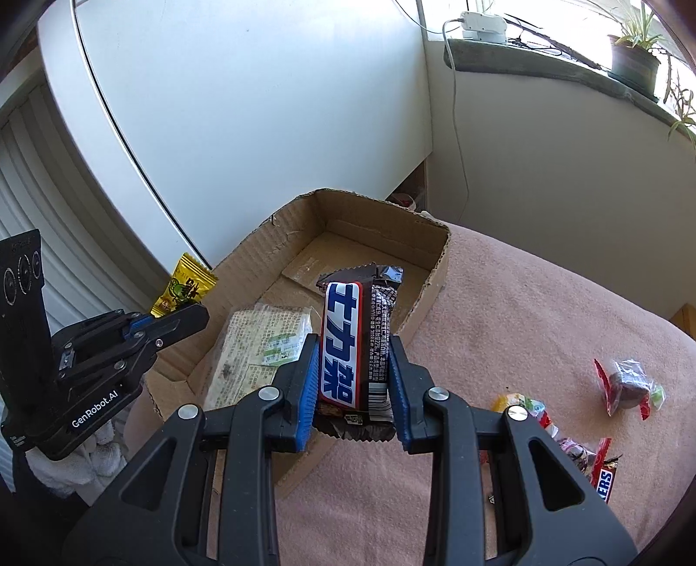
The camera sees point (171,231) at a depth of 0.226 meters.
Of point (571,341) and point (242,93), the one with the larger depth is point (242,93).
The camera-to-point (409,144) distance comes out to 0.549 meters.
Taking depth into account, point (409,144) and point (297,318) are 0.509 meters apart.
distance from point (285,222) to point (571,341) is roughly 0.309 meters
